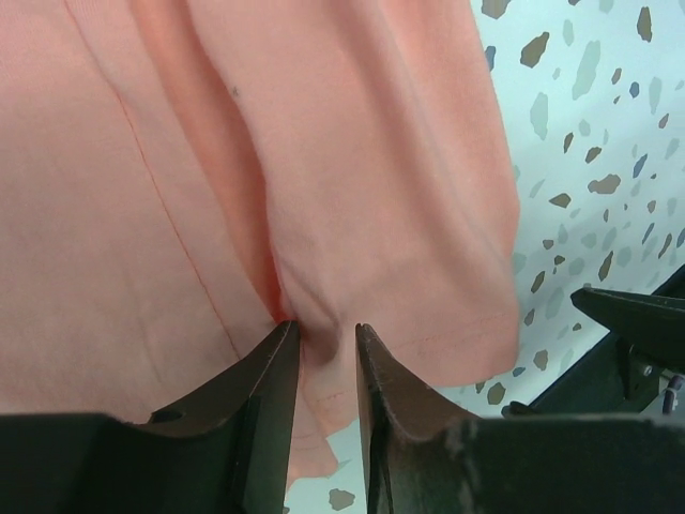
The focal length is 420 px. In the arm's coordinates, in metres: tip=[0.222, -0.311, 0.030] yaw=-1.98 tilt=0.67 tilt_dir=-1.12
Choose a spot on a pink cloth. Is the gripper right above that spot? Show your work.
Pink cloth: at (227, 168)
Spot straight below the gripper: (323, 326)
Error right in the image ≈ -0.027 m
Error up in the image ≈ 0.056 m
Image right, in the arm's axes = (cos(yaw), sin(yaw)) = (cos(-1.98), sin(-1.98)) = (-0.398, -0.917)
Image up, in the arm's axes = (-sin(yaw), cos(yaw)) = (0.917, -0.398)
Move = error right × image right + error up × image up = -0.027 × (-0.398, -0.917) + 0.056 × (0.917, -0.398) = (0.062, 0.002) m
Target = tip + move = (0.222, -0.311) + (0.062, 0.002) = (0.284, -0.309) m
Length of the move = √(0.062² + 0.002²) = 0.062 m
Lined up (within 0.02 m)? 0.062 ≥ 0.02, so no
